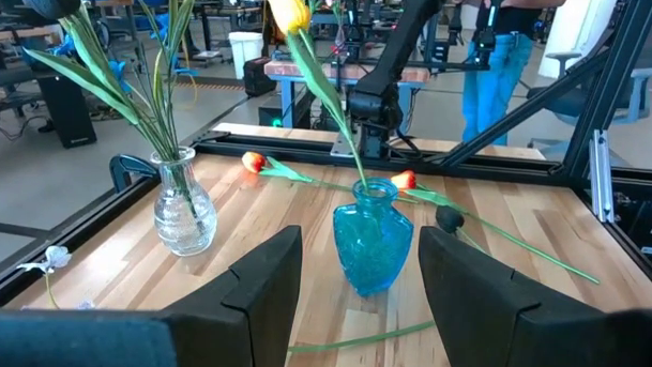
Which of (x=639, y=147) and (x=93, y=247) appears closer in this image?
(x=93, y=247)

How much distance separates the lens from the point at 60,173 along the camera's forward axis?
2632 millimetres

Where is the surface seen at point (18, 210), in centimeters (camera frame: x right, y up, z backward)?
(-192.5, -16.8, -219.4)

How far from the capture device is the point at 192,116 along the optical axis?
3.68 meters

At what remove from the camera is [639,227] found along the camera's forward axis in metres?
0.61

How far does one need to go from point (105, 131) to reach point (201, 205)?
359.5 centimetres

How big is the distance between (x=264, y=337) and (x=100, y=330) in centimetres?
3.7

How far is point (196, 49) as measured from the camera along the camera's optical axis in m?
5.62

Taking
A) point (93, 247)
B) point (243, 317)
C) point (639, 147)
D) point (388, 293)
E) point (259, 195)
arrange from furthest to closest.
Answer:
point (639, 147), point (259, 195), point (93, 247), point (388, 293), point (243, 317)

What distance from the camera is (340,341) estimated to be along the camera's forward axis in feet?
1.12

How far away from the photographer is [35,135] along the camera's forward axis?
3.29 m

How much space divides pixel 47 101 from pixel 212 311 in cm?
372.7

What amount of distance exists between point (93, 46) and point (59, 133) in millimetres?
3465

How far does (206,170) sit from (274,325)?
0.64 metres

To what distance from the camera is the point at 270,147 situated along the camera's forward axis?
0.74m

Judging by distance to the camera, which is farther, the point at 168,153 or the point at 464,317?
the point at 168,153

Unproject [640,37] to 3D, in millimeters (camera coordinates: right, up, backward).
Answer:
(450, 208, -482)

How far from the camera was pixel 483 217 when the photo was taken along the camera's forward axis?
1.751 ft

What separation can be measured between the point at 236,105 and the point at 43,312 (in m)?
4.17

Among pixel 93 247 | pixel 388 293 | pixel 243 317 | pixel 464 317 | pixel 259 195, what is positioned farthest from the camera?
pixel 259 195

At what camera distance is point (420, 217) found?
1.762 feet

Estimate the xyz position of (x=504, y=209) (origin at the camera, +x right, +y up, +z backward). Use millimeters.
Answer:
(291, -42, -556)

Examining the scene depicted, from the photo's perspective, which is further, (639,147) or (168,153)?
(639,147)
